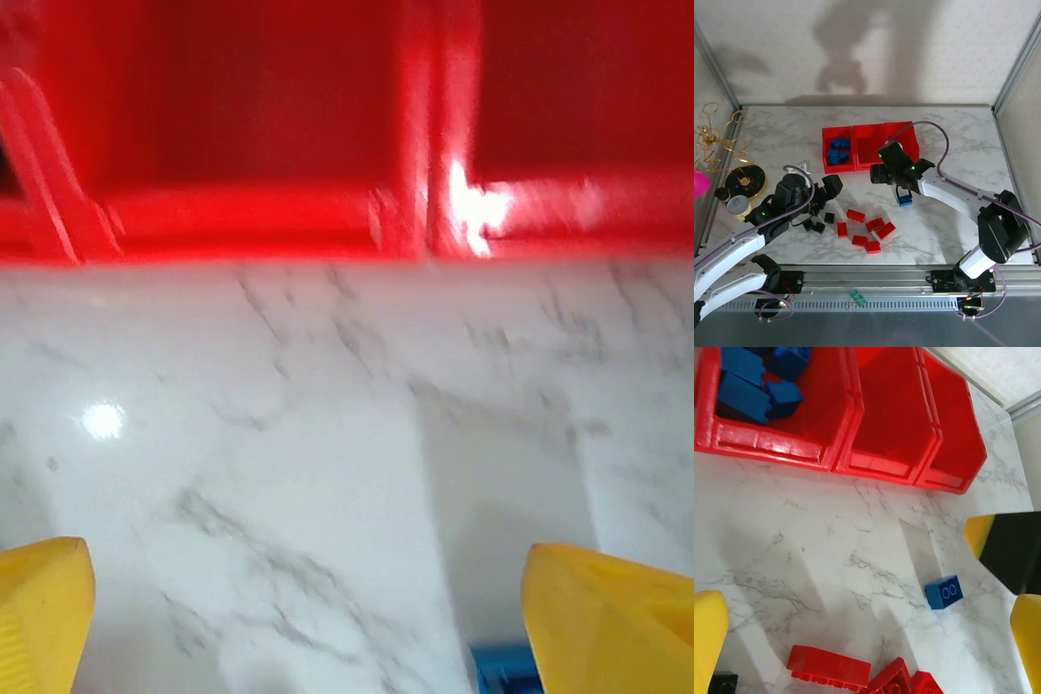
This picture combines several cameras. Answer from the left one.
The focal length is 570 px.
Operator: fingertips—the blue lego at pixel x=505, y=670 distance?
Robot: Around 11.3 centimetres to the blue lego at pixel x=505, y=670.
